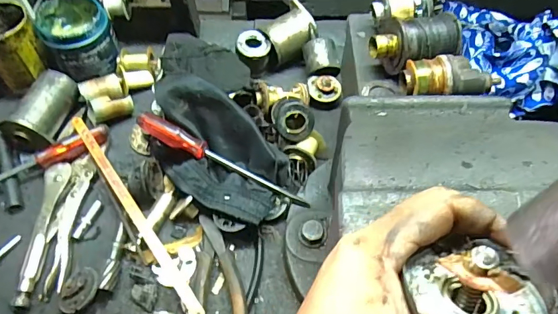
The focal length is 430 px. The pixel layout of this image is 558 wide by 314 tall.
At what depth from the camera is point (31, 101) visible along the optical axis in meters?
0.55

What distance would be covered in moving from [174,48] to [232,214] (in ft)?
0.85

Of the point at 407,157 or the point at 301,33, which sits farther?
the point at 301,33

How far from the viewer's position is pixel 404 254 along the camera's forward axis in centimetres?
14.9

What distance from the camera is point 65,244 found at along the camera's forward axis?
0.50 meters

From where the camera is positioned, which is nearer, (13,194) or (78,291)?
(78,291)

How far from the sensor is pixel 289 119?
53.1cm

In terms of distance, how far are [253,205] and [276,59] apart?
0.25m

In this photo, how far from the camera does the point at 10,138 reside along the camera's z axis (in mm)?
562

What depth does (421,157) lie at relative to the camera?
0.27 metres

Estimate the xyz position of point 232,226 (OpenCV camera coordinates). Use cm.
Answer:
(-5.3, 7.9, 48.2)

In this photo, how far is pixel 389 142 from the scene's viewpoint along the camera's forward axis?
283mm

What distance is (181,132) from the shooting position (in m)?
0.51

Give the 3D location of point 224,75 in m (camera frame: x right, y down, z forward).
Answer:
(-0.071, -0.107, 0.561)

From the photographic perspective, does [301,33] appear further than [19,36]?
Yes

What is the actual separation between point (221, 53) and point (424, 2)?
273 millimetres

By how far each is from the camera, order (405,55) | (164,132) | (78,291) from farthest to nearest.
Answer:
1. (164,132)
2. (78,291)
3. (405,55)

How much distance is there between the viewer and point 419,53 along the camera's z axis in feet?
1.36

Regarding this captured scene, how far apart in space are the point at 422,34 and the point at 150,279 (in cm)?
38.1

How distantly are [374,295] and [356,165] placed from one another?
12.3cm

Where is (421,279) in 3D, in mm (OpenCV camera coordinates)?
(51, 44, 154)

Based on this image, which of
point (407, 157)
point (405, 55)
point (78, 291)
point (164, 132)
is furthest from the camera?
point (164, 132)

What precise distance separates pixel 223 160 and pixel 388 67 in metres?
0.21
